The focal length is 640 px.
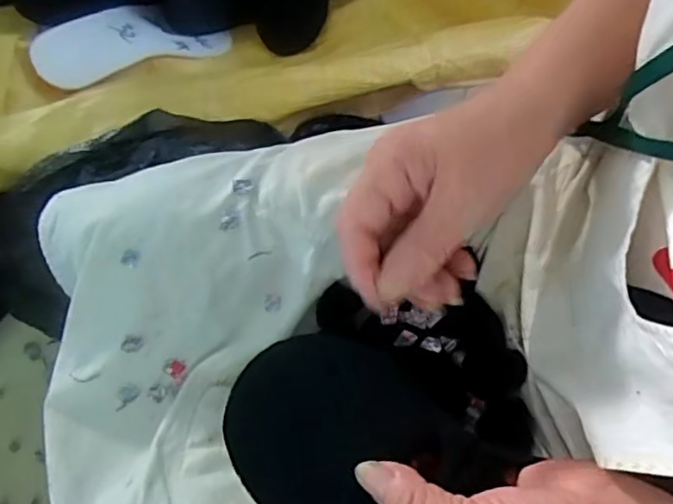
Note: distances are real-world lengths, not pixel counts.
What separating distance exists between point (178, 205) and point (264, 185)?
0.056 metres

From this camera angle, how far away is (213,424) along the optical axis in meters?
0.399

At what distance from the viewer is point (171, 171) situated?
0.433 meters

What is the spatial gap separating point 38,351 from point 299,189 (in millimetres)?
585

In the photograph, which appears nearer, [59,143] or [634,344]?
[634,344]

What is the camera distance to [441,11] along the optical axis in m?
0.840

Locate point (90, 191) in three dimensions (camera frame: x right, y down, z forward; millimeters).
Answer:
(-176, -43, 452)

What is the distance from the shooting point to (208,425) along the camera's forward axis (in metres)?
0.398

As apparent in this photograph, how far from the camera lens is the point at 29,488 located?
0.767 m

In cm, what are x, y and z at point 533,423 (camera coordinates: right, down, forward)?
(11.8, 10.2, 38.2)

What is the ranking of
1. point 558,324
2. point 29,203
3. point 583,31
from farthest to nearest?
point 29,203, point 558,324, point 583,31

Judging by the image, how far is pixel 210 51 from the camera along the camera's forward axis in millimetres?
840

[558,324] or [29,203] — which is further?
[29,203]

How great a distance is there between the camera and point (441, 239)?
0.298m

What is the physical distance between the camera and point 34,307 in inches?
24.76

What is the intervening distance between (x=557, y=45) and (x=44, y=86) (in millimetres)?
626

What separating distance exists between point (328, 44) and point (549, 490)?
26.79 inches

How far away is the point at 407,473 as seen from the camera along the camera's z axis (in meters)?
0.292

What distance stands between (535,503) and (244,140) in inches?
14.30

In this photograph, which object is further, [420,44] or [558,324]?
[420,44]

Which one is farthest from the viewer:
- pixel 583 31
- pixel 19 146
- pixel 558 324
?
pixel 19 146

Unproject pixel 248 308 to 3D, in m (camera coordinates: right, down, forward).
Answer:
(-0.057, 0.037, 0.413)

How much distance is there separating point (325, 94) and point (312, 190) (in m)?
0.273
